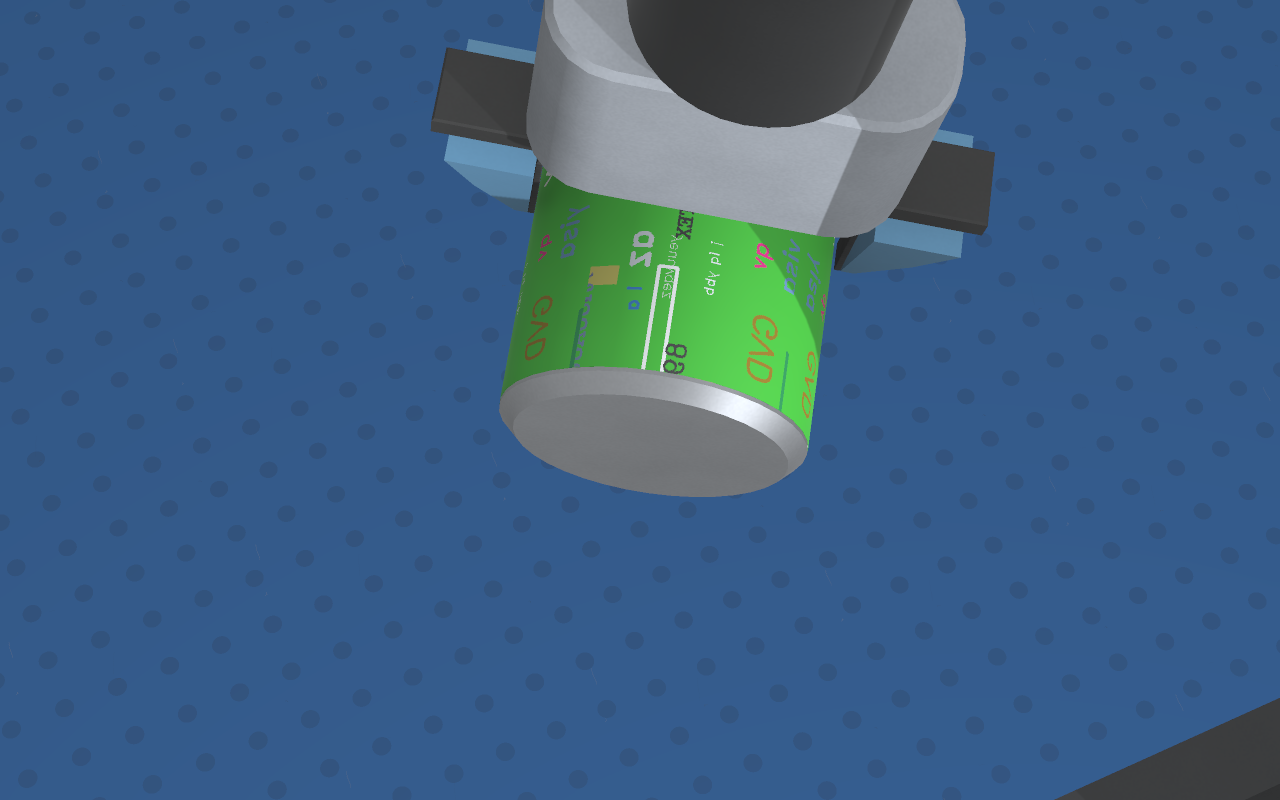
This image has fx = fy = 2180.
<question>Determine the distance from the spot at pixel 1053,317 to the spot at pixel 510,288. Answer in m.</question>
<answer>0.41</answer>
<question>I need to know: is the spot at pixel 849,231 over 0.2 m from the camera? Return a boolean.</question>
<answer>true</answer>
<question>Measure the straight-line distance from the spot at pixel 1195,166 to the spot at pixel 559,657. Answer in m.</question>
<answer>0.64</answer>
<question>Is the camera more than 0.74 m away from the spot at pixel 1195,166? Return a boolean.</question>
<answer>true</answer>
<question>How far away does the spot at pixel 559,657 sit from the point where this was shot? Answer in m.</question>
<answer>1.53</answer>
